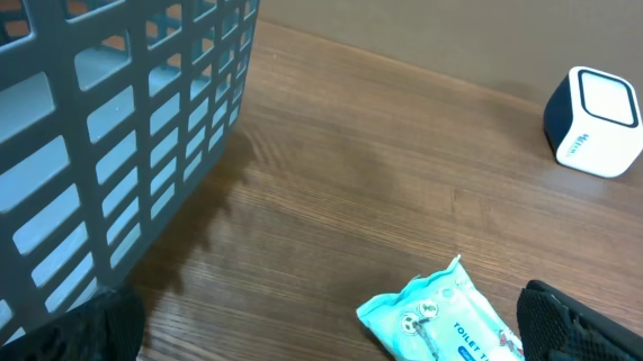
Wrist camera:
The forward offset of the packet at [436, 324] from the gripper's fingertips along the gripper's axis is 0.087 meters.
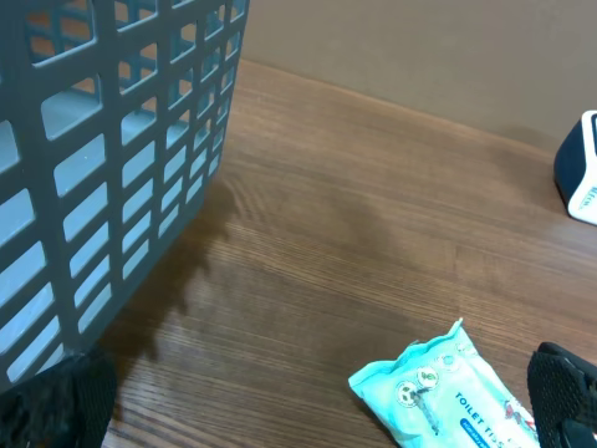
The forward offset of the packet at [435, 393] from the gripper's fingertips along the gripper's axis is 0.090 meters.
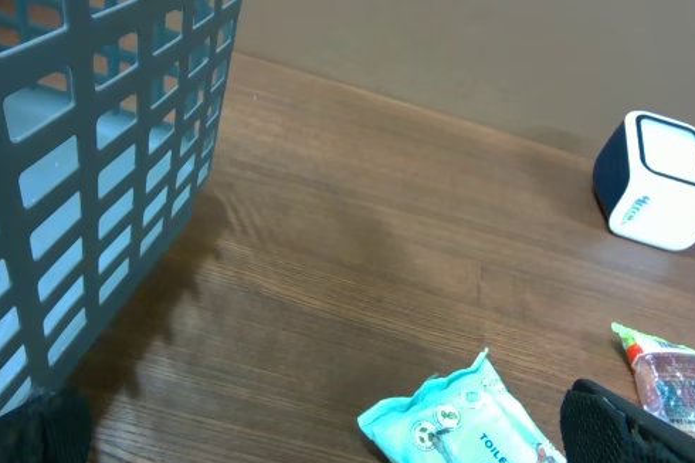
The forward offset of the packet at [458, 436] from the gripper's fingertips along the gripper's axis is 0.087 meters.
